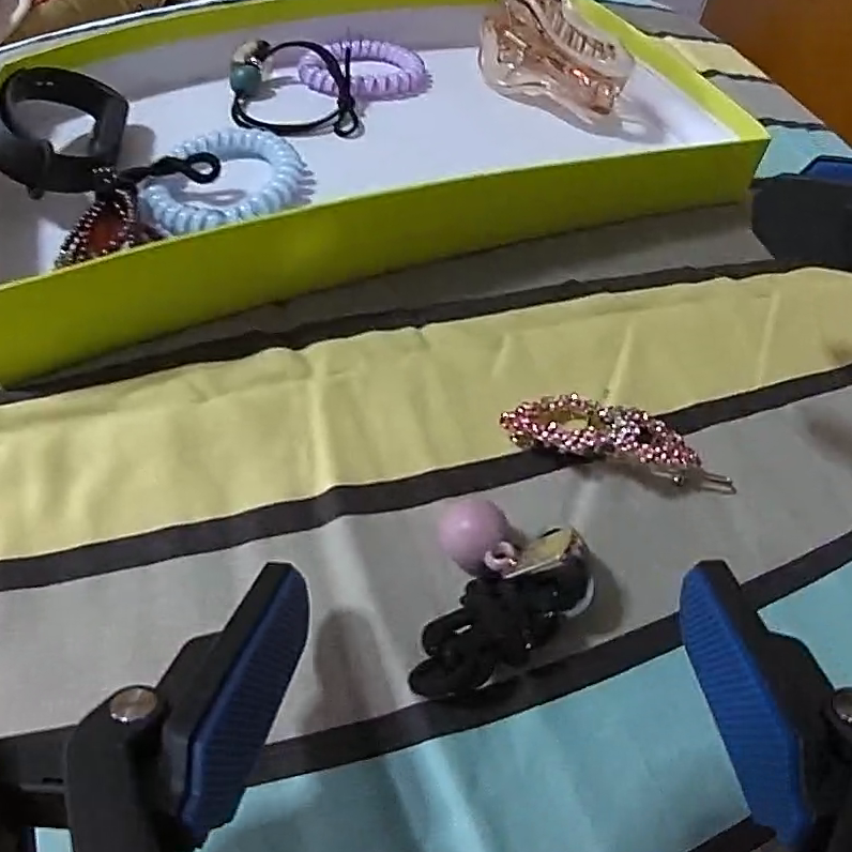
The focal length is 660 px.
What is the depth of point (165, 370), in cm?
15.7
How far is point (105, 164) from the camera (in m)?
0.179
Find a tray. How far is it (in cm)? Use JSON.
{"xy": [384, 241], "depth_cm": 17.6}
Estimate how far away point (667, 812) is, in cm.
11.5
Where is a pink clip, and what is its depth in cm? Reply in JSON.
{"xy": [596, 432], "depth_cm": 15.7}
